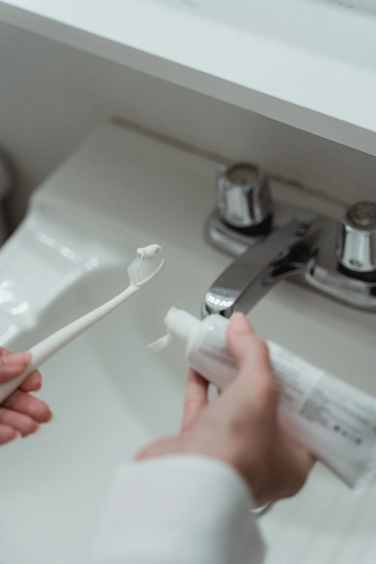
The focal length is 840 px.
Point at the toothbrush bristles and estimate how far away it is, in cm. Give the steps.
Pixel: (146, 265)
Edge pixels: (132, 285), (159, 246)
Size in pixels = sqrt((159 - 132)**2 + (285 - 246)**2) = 47 px
Physical size ~ 2.8 cm
Depth = focal length * physical size / size in pixels = 840 * 2.8 / 47 = 50.0 cm
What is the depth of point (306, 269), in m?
0.559
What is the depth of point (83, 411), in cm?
59.2
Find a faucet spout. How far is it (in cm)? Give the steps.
Pixel: (261, 269)
Edge pixels: (201, 316), (315, 223)
Size in pixels = sqrt((315 - 201)**2 + (316 - 223)**2) = 147 px
Physical size ~ 9.4 cm
Depth = focal length * physical size / size in pixels = 840 * 9.4 / 147 = 53.7 cm
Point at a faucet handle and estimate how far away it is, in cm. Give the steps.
Pixel: (244, 198)
Edge pixels: (235, 164), (253, 232)
Size in pixels = sqrt((253 - 235)**2 + (232 - 164)**2) = 70 px
Physical size ~ 4.8 cm
Depth = focal length * physical size / size in pixels = 840 * 4.8 / 70 = 57.6 cm
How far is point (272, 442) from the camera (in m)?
0.405
